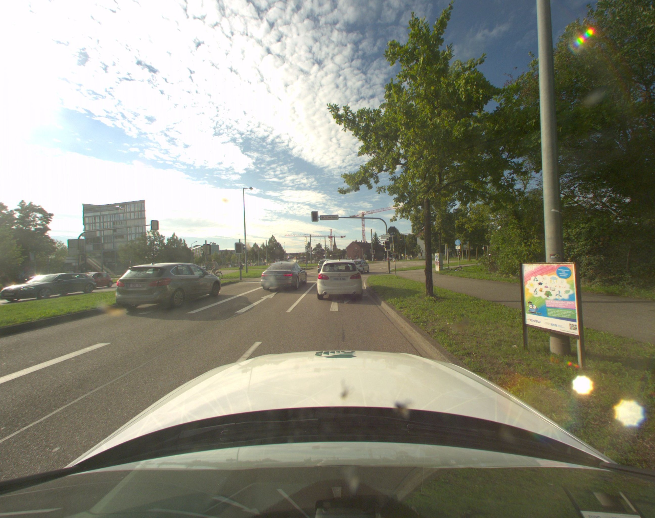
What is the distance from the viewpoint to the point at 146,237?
6871 centimetres

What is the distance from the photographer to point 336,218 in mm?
23452

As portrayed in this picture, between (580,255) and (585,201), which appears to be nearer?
(580,255)

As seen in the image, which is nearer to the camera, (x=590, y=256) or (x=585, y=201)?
(x=590, y=256)

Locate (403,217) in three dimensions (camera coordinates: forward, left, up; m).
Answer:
(10.14, -2.97, 1.65)

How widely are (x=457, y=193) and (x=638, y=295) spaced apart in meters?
5.24

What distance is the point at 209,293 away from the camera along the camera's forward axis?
10574mm

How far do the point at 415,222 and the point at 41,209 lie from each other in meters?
72.3

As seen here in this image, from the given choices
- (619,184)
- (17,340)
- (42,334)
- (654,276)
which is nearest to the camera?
(17,340)

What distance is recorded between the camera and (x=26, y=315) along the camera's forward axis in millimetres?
6710

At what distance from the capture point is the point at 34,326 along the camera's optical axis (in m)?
6.10

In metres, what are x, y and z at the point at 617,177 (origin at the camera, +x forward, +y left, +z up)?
(7.14, -8.33, 2.29)

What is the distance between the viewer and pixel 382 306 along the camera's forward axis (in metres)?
7.89

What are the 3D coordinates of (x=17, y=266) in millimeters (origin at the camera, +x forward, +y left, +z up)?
(25379, 32550, -953)

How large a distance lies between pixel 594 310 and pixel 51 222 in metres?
79.1

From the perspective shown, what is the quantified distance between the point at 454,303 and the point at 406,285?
448cm

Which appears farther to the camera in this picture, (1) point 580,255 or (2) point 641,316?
(1) point 580,255

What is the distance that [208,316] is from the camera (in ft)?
23.0

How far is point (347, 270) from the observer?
9.22 m

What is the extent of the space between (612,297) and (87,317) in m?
14.6

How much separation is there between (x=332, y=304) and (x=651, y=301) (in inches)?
310

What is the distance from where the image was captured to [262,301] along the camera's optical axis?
952 cm

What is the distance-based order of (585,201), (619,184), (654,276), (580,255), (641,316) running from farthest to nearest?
1. (585,201)
2. (580,255)
3. (619,184)
4. (654,276)
5. (641,316)
